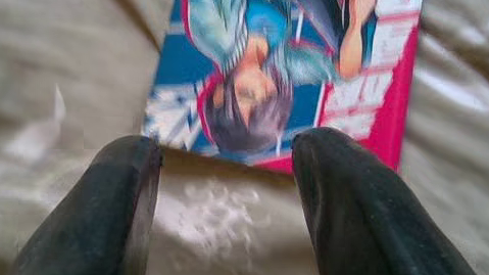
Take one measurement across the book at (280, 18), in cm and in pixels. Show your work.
Physical size ≈ 14.2 cm
Edges: (174, 3), (415, 37)
Size in the image = √((415 - 174)² + (37 - 3)²) = 243 px
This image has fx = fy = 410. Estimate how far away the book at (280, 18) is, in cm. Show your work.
Depth = focal length · physical size / size in the image = 410 · 14.2 / 243 = 24.0 cm
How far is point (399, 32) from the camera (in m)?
0.235
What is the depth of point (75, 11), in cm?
23.4
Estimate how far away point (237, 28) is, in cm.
23.0
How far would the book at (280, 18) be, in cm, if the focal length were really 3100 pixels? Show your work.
Depth = focal length · physical size / size in the image = 3100 · 14.2 / 243 = 181.2 cm
